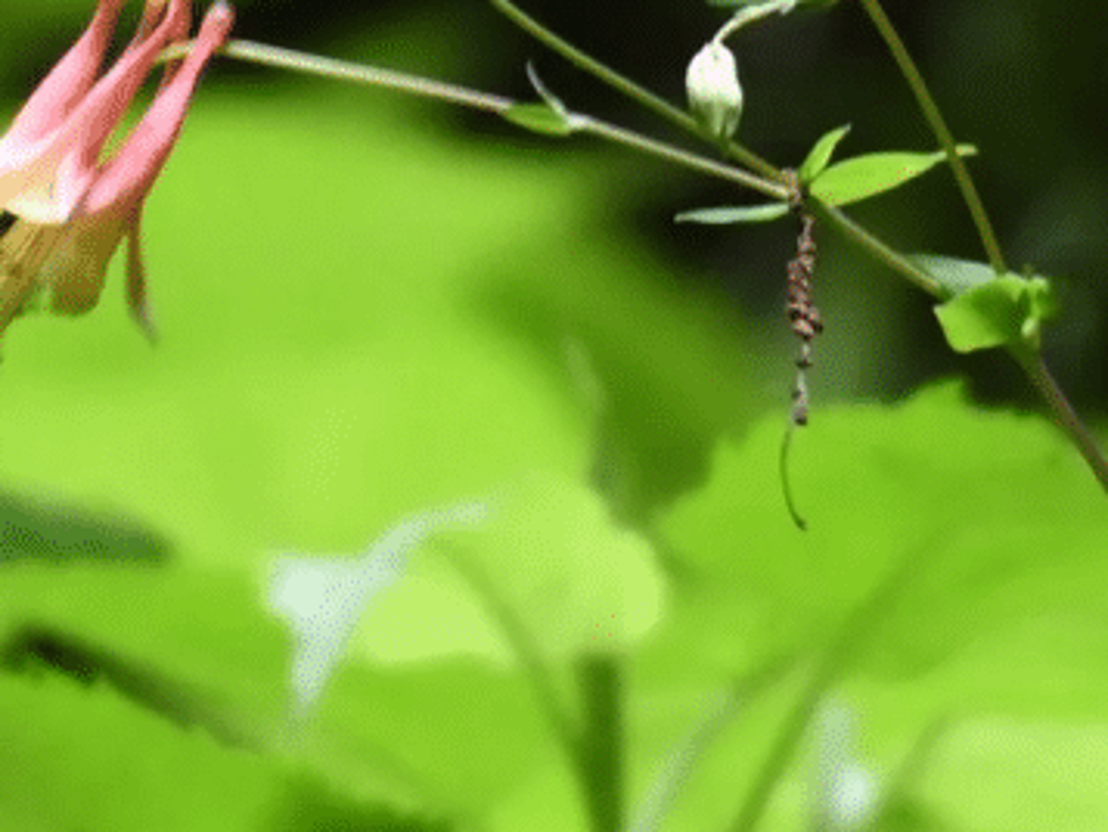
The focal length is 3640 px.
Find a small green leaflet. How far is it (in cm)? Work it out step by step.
Position in the image: (873, 175)
Endpoints: (811, 190), (972, 150)
Size in pixels = √((972 - 811)² + (190 - 150)²) = 166 px
Actual size ≈ 1.6 cm
Depth = focal length · actual size / size in pixels = 3640 · 1.6 / 166 = 35.1 cm
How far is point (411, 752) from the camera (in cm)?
43.5
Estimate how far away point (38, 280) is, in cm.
36.3
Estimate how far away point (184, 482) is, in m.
0.58
